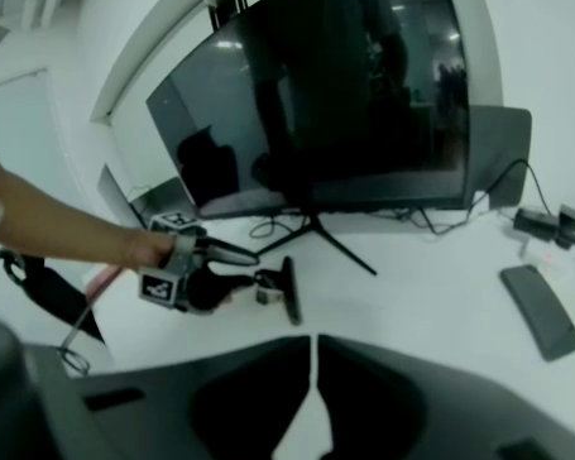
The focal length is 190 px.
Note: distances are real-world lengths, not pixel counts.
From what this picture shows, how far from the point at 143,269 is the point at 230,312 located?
174mm

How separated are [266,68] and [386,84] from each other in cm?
17.3

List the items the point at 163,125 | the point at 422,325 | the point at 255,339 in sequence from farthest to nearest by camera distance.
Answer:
the point at 163,125, the point at 255,339, the point at 422,325

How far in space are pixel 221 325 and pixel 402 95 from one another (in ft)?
1.478

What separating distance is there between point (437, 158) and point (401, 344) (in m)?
0.258

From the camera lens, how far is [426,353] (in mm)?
167

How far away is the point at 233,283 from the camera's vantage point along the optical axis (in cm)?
30.1

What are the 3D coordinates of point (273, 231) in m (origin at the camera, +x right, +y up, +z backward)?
(-0.041, -0.005, -0.559)

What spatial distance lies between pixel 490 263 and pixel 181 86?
0.670 m

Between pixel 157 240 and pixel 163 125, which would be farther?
pixel 163 125

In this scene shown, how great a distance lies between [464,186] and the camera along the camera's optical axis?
0.207 metres

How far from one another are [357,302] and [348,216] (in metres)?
0.288

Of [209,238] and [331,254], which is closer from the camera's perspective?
[209,238]

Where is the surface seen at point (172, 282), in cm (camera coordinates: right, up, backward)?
(-15.2, -6.6, -23.0)

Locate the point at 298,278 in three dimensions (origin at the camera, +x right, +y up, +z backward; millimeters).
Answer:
(21, -94, -360)

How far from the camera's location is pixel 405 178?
0.814 ft

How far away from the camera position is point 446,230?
1.056 ft

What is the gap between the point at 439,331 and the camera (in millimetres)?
180

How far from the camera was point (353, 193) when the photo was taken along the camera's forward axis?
0.995ft

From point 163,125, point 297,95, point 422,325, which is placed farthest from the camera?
point 163,125

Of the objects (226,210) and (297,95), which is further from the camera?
(226,210)

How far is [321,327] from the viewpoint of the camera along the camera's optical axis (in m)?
0.254

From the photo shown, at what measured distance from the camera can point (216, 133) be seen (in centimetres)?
35.2
